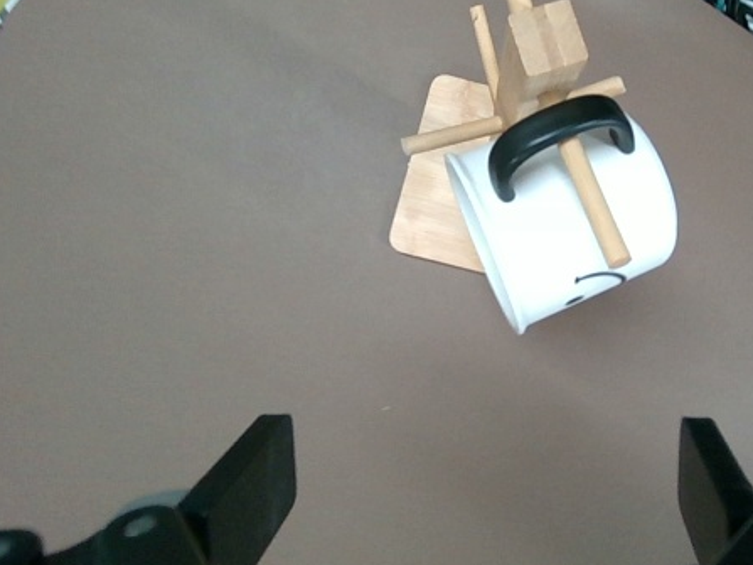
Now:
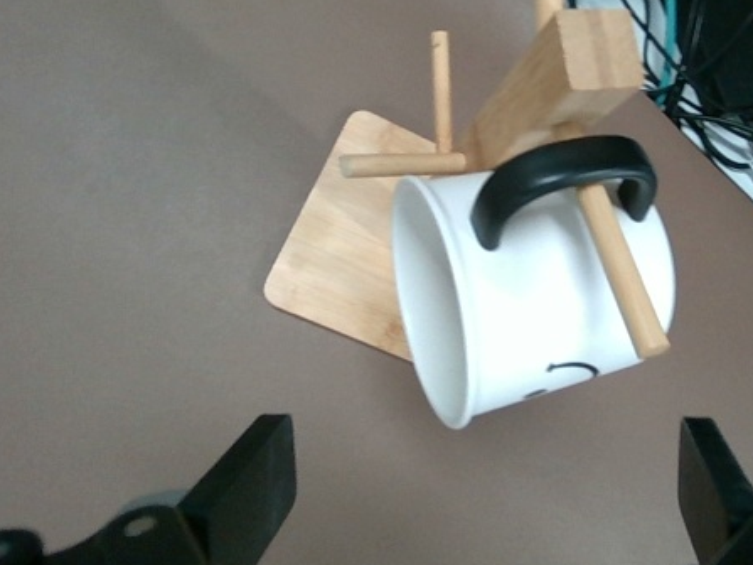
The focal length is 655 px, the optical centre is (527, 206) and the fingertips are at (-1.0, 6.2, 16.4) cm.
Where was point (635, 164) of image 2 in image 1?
[605, 115]
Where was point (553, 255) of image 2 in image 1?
[559, 194]
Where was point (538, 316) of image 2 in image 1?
[553, 243]
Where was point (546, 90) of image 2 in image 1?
[518, 74]
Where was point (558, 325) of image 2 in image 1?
[572, 246]
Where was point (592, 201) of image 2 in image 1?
[568, 153]
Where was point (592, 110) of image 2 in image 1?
[559, 81]
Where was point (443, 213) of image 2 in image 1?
[469, 179]
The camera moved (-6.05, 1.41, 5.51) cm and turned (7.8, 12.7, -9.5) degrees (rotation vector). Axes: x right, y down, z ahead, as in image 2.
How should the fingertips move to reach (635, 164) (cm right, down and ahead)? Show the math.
In image 1: (605, 115)
Lens distortion: small
Corrected for the turn = (605, 115) rotated by (-7.8, -12.7, 9.5) degrees = (466, 207)
Parallax in x = 466 - 635 = -169 px
Pixels from centre = 466 - 527 = -61 px
Depth = (focal length * move right - pixels from centre * move ahead) / parallax = (655 * (-6.05) - (-61) * 5.51) / (-169) = (-3962.75 - (-336.11)) / (-169) = -3626.64 / (-169) = 21.5 cm
Right of the camera = (x - centre x) * depth / focal length = (635 - 527) * 21.5 / 655 = 3.5 cm
Down from the camera = (y - centre y) * depth / focal length = (164 - 206) * 21.5 / 655 = -1.4 cm
Offset = (right, down, depth) - fingertips = (3.5, -1.4, 21.5) - (-1.0, 6.2, 16.4) = (4.5, -7.6, 5.1) cm
Between the fingers? no
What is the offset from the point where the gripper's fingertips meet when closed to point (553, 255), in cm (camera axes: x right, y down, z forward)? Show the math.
In image 1: (559, 194)
Lens distortion: small
Corrected for the turn = (559, 194) rotated by (-7.8, -12.7, 9.5) degrees = (407, 277)
Parallax in x = 407 - 553 = -146 px
Pixels from centre = 407 - 527 = -120 px
Depth = (focal length * move right - pixels from centre * move ahead) / parallax = (655 * (-6.05) - (-120) * 5.51) / (-146) = (-3962.75 - (-661.2)) / (-146) = -3301.55 / (-146) = 22.6 cm
Right of the camera = (x - centre x) * depth / focal length = (553 - 527) * 22.6 / 655 = 0.9 cm
Down from the camera = (y - centre y) * depth / focal length = (255 - 206) * 22.6 / 655 = 1.7 cm
Offset = (right, down, depth) - fingertips = (0.9, 1.7, 22.6) - (-1.0, 6.2, 16.4) = (1.9, -4.5, 6.2) cm
Between the fingers? no
